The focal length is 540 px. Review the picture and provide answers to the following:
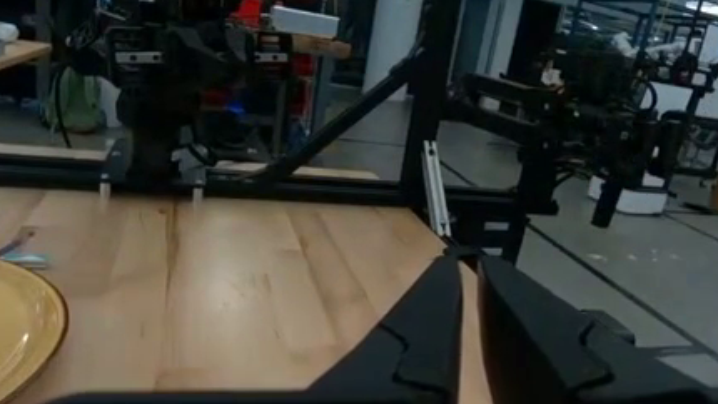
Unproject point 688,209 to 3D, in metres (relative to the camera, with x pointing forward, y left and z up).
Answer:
(4.686, -3.062, -0.072)

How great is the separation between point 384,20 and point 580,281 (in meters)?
3.58

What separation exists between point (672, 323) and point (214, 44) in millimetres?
2656

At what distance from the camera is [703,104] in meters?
4.58

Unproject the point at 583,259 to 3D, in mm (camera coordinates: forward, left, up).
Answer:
(3131, -1355, -348)

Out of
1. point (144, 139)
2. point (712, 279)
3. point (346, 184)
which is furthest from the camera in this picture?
point (712, 279)

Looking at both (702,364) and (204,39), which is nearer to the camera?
(204,39)

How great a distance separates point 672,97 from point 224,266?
5020 mm

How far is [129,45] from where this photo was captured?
54.5 centimetres

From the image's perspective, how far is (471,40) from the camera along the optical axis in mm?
5724

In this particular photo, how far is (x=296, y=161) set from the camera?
29.97 inches

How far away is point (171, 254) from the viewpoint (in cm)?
56.2

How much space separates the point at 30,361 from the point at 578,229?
3.75 metres

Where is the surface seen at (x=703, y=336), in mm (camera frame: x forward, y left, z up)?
(2393, -1637, -642)

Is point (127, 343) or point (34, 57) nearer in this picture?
point (127, 343)

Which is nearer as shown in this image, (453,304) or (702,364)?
(453,304)

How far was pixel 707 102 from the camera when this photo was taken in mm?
4567

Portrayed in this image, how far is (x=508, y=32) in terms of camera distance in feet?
18.65

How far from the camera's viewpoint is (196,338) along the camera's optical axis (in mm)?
434

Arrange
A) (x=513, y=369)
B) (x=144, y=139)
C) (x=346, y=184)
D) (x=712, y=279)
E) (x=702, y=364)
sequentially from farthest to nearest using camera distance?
(x=712, y=279), (x=702, y=364), (x=346, y=184), (x=144, y=139), (x=513, y=369)

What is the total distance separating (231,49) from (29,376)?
0.34m

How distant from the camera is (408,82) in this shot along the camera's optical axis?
0.78 m

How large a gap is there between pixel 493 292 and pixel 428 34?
71.0 centimetres
